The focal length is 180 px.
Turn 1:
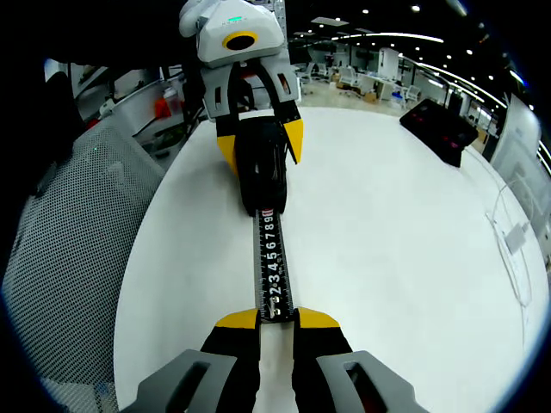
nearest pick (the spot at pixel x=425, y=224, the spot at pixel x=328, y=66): The spot at pixel x=425, y=224.
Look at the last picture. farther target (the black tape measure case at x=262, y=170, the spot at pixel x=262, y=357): The black tape measure case at x=262, y=170.
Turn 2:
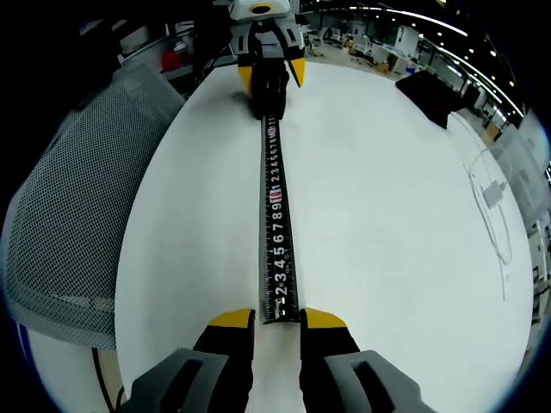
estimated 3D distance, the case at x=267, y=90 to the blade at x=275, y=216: 0.182 m.
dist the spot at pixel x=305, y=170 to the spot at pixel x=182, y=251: 0.140 m.
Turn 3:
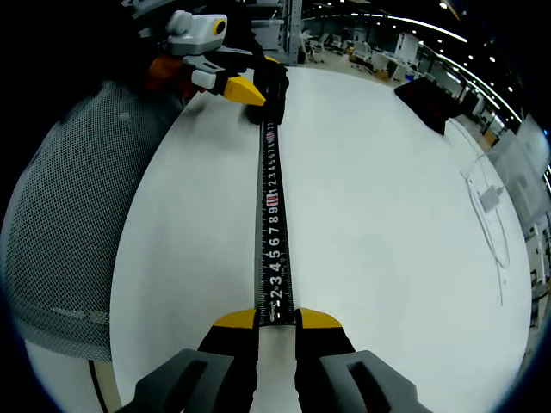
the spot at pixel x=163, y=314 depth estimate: 0.113 m.
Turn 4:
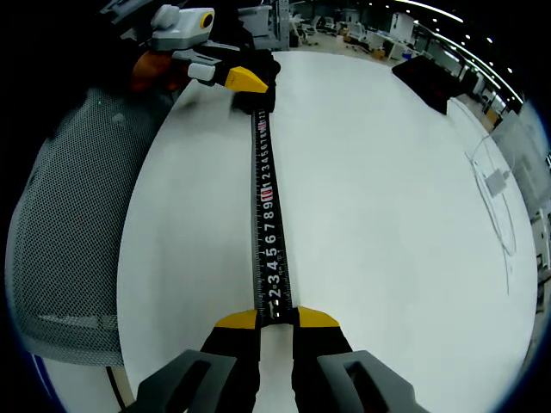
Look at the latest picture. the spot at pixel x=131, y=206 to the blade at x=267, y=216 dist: 0.163 m.
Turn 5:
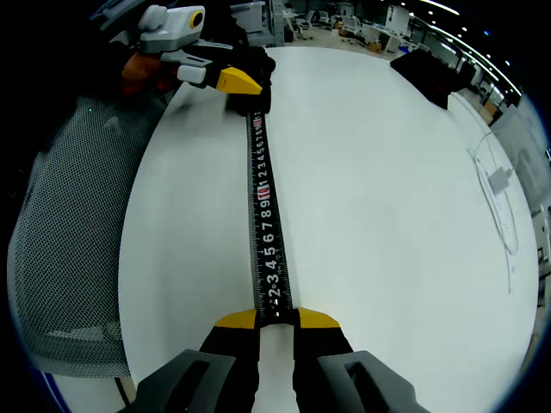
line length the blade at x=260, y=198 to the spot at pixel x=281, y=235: 0.035 m.
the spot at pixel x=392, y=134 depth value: 0.177 m.
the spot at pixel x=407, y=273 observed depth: 0.122 m.
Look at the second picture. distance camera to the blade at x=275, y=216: 0.151 m.
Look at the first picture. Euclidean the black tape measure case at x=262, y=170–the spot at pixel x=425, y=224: 0.193 m.
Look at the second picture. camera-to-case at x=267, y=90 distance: 0.205 m.
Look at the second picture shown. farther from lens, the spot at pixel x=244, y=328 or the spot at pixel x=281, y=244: The spot at pixel x=281, y=244.
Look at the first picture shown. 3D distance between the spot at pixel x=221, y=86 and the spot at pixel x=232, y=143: 0.067 m.
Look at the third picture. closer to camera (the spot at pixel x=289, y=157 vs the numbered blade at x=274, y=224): The numbered blade at x=274, y=224.
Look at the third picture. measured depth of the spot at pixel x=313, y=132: 0.214 m.
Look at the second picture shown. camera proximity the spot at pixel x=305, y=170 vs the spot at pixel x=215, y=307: The spot at pixel x=215, y=307.
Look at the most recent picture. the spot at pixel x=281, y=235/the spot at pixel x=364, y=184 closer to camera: The spot at pixel x=281, y=235.
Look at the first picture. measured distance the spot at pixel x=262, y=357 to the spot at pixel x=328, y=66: 5.511 m.
